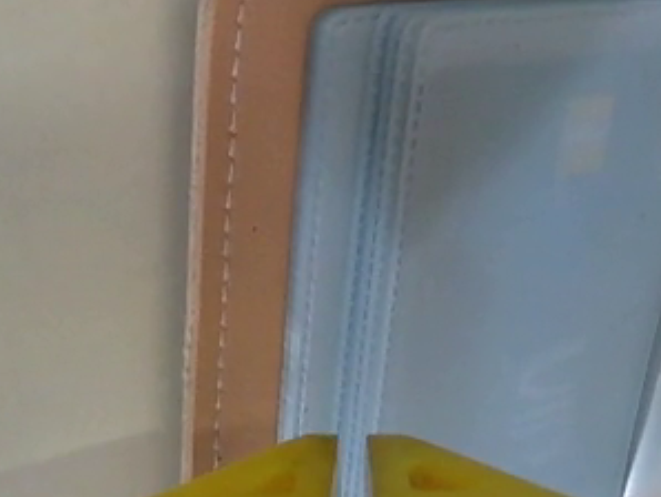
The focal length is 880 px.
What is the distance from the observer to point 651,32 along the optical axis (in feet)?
0.360

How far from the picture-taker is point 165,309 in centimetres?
10.2

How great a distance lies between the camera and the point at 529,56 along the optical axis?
0.333ft

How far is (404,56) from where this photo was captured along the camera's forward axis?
94mm

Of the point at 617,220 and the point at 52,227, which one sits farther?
the point at 617,220

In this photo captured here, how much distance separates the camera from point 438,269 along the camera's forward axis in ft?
0.357

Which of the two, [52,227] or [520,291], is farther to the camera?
[520,291]

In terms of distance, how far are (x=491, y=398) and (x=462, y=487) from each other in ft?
0.147

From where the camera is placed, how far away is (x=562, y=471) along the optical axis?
0.141 metres

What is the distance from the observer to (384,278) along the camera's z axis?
0.347 ft

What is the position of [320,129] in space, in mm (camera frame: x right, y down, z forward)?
(-1, -13, 94)

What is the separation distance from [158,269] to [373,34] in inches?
1.40

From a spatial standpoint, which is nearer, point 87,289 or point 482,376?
point 87,289

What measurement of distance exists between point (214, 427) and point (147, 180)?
33mm

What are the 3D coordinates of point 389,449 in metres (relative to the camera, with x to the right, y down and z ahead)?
(0.006, 0.019, 0.088)

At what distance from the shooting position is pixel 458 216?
0.106 m

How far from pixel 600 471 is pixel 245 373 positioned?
7.1 centimetres

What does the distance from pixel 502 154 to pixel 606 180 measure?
2.0 cm

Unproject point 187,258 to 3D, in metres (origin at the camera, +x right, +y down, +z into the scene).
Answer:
(-0.016, 0.001, 0.101)

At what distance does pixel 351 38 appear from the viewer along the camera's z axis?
0.091 m

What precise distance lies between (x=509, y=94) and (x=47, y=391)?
6.3 cm
